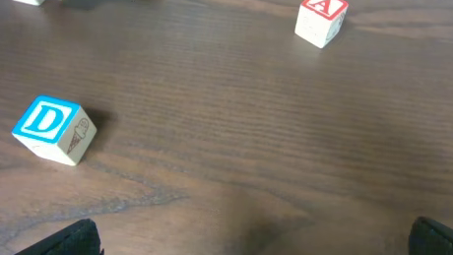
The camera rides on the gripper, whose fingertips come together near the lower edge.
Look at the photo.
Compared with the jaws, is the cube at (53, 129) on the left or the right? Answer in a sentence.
The answer is left.
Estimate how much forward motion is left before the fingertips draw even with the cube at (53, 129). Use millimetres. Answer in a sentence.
That'd be 99 millimetres.
